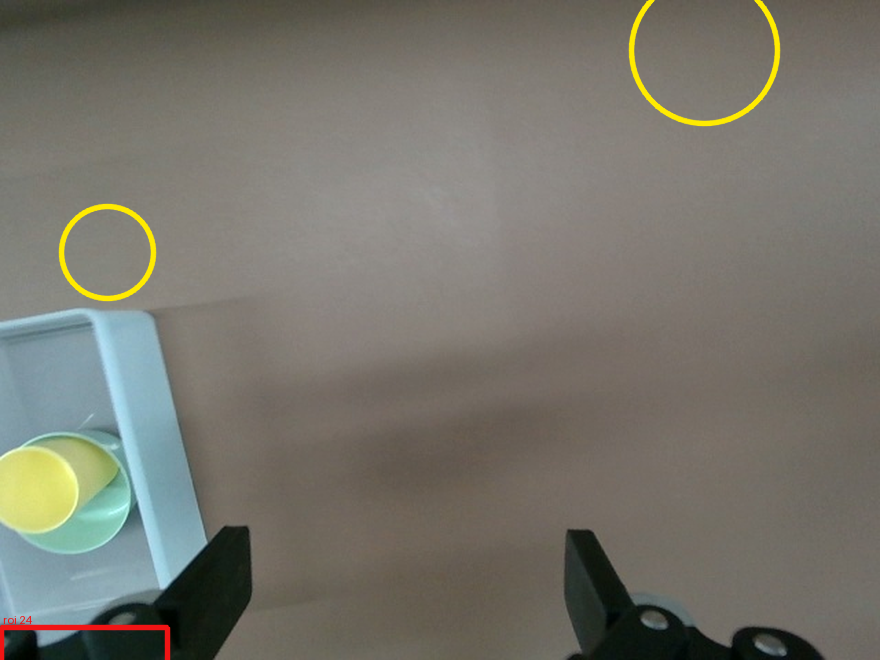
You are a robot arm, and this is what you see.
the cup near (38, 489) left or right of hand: left
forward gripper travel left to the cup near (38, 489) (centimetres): 27.4
